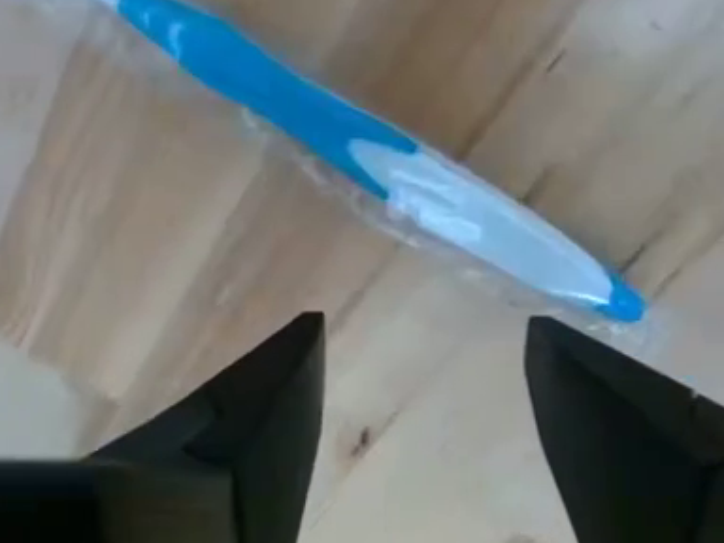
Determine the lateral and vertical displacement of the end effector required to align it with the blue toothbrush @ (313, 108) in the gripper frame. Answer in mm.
left 21 millimetres and up 37 millimetres

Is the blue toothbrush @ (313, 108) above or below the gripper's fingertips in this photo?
above

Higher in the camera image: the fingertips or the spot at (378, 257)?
the spot at (378, 257)

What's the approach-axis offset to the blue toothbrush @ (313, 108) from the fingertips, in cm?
about 2.2 centimetres

